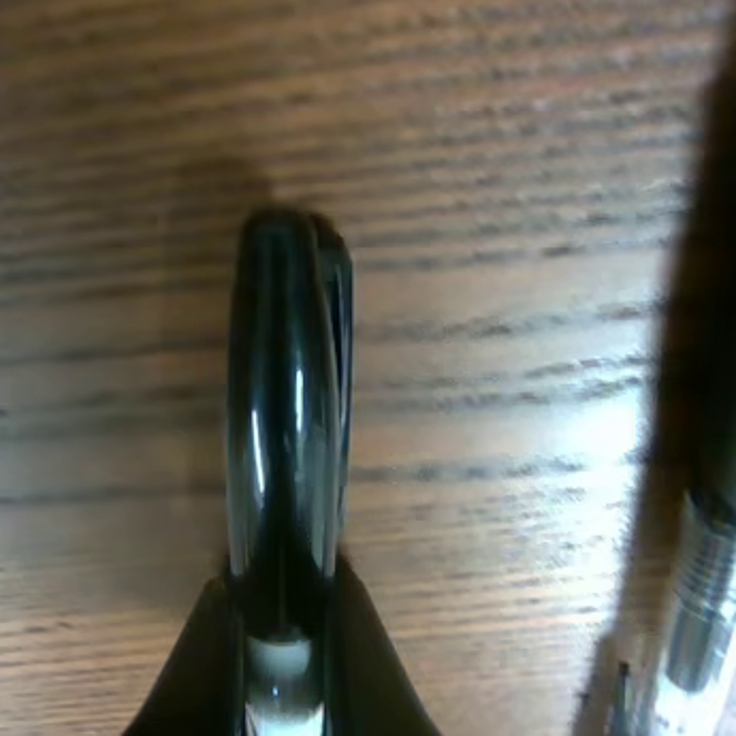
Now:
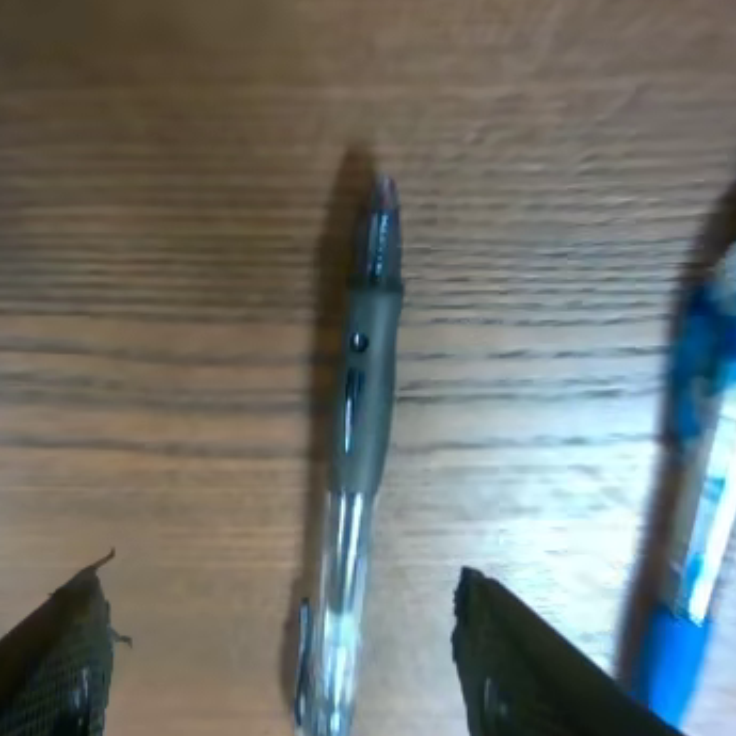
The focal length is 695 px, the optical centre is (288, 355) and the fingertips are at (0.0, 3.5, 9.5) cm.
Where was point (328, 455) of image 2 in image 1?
[704, 458]
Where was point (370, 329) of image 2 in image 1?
out of view
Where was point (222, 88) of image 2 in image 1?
out of view
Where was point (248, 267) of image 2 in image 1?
[569, 157]
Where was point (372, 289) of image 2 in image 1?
out of view
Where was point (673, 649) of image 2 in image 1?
out of view
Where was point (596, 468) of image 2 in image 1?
out of view
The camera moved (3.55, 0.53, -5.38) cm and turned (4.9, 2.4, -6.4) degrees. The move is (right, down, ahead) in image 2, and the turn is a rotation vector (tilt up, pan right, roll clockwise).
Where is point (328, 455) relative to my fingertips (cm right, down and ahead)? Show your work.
Match in image 1: (704, 458)
Lens distortion: small
With the camera's turn undone = (704, 458) rotated by (-4.9, -2.4, 6.4) degrees = (656, 561)
Parallax in x = 656 - 328 = 328 px
Pixels from centre = 656 - 288 = 368 px
Depth = (focal length * move right - pixels from centre * move ahead) / parallax = (695 * 3.55 - 368 * (-5.38)) / 328 = (2467.25 - (-1979.84)) / 328 = 4447.09 / 328 = 13.6 cm
Right of the camera = (x - centre x) * depth / focal length = (328 - 288) * 13.6 / 695 = 0.8 cm
Down from the camera = (y - centre y) * depth / focal length = (455 - 355) * 13.6 / 695 = 2.0 cm
From the fingertips = (right, down, depth) - fingertips = (0.8, 2.0, 13.6) - (0.0, 3.5, 9.5) = (0.8, -1.5, 4.1) cm
Is that point where the fingertips would close? no
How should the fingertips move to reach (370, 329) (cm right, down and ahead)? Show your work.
Match in image 1: out of view, so can't triangulate
Depth by eye ≈ 12.6 cm
Right of the camera = (x - centre x) * depth / focal length = (370 - 288) * 12.6 / 695 = 1.5 cm
Down from the camera = (y - centre y) * depth / focal length = (329 - 355) * 12.6 / 695 = -0.5 cm
From the fingertips = (right, down, depth) - fingertips = (1.5, -0.5, 12.6) - (0.0, 3.5, 9.5) = (1.5, -4.0, 3.1) cm
Is that point where the fingertips would close? no
